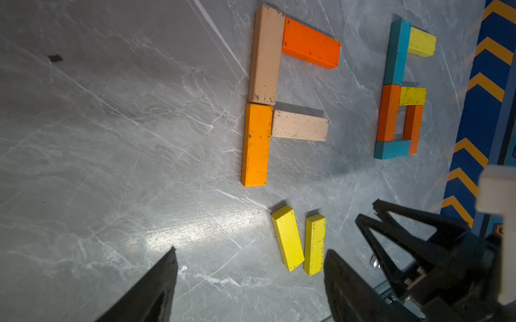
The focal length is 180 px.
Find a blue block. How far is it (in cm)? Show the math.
Location: (400, 28)
Opposite edges: (387, 51), (407, 53)
Size in the image = √((407 − 387)² + (53 − 51)²) = 20 px
Physical size ≈ 3.2 cm
Depth = focal length × physical size ÷ size in the image = 180 × 3.2 ÷ 20 = 28.8 cm
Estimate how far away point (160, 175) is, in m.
0.177
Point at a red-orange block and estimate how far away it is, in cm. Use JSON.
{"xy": [307, 45], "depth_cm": 21.1}
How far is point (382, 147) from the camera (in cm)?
31.8
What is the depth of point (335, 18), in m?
0.240
